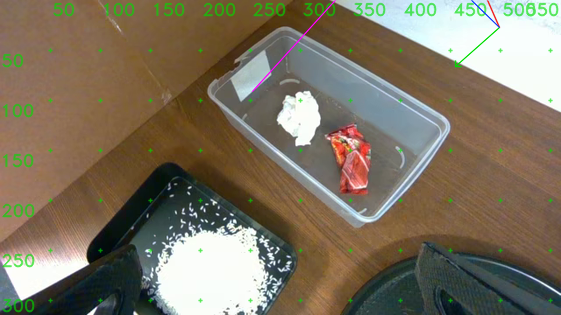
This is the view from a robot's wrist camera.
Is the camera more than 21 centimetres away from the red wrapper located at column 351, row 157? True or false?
true
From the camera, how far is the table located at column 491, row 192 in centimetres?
The table located at column 491, row 192 sits 42.1 centimetres from the camera.
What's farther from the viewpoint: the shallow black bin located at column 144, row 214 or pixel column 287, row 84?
Measured from the camera, the farther of the shallow black bin located at column 144, row 214 and pixel column 287, row 84 is pixel column 287, row 84.
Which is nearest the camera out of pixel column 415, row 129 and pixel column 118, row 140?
Of pixel column 118, row 140 and pixel column 415, row 129, the one nearer the lens is pixel column 415, row 129.
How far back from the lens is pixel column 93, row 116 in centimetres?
In camera coordinates, pixel column 93, row 116 has a depth of 46.1 centimetres.
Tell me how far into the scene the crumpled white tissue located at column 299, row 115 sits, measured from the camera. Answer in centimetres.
Relative to the camera, the crumpled white tissue located at column 299, row 115 sits at a depth of 48.4 centimetres.
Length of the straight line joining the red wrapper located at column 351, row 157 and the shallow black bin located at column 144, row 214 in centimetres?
Going straight from the red wrapper located at column 351, row 157 to the shallow black bin located at column 144, row 214 covers 34.3 centimetres.
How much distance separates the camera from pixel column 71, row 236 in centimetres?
The distance between the lens and pixel column 71, row 236 is 46.3 centimetres.
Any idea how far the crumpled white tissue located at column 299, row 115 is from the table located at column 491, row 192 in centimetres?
Taking depth into account, the crumpled white tissue located at column 299, row 115 and the table located at column 491, row 192 are 31.6 centimetres apart.
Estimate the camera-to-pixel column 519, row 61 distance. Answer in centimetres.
Pixel column 519, row 61 has a depth from the camera of 45.7 centimetres.
